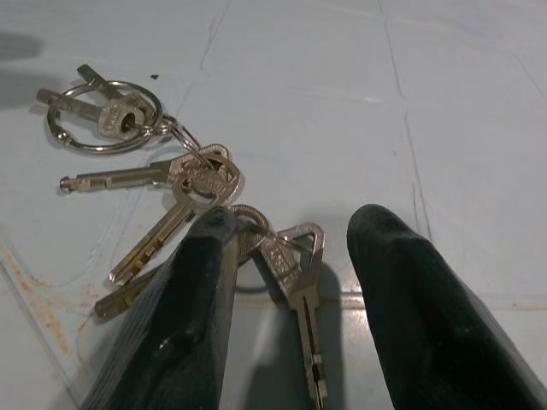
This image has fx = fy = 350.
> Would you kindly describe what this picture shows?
Two dark gripper fingers reach over several metal keys joined by rings on a scuffed, whitish surface with some orange-brown marks.
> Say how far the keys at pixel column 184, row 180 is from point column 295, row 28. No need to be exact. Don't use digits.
Fourteen centimetres
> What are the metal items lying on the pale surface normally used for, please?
They are normally used for opening and closing locks.
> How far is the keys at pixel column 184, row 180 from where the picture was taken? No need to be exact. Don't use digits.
Twelve centimetres
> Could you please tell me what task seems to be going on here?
Picking up a bunch of keys
